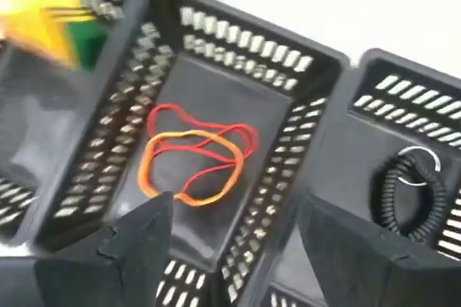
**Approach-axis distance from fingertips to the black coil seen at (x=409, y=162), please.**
Roughly 6.1 centimeters.

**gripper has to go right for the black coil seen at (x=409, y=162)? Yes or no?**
yes

